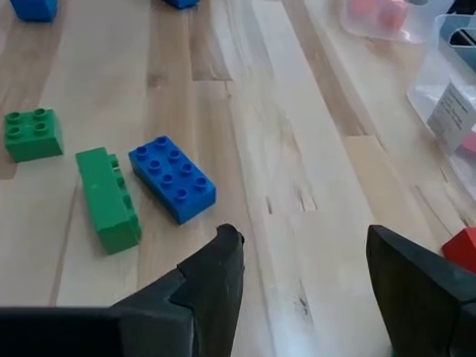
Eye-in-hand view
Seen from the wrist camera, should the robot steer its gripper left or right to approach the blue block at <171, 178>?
Left.
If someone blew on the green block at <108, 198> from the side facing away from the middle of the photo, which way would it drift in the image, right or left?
Right.
